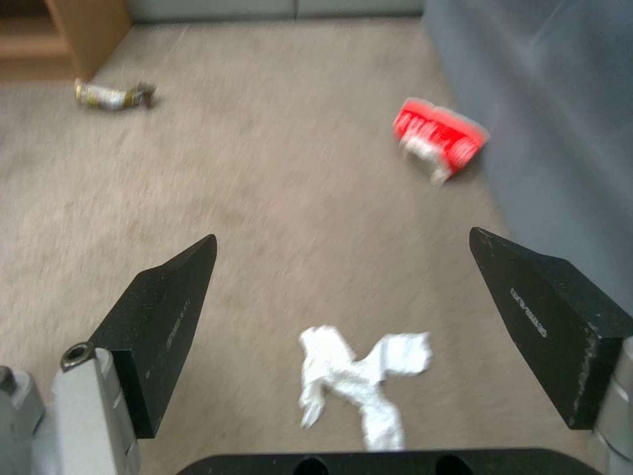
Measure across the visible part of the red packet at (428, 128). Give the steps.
Physical size ≈ 16.7 cm
Edge pixels: (403, 105), (467, 162)
Apparent size = √((467 - 403)² + (162 - 105)²) = 86 px
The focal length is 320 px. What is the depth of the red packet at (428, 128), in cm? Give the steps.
Depth = focal length × physical size / apparent size = 320 × 16.7 / 86 = 62.1 cm
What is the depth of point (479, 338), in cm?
40.9
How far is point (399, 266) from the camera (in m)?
0.47
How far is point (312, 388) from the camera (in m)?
0.38
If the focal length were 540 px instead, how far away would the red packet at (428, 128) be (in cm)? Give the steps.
Depth = focal length × physical size / apparent size = 540 × 16.7 / 86 = 104.9 cm
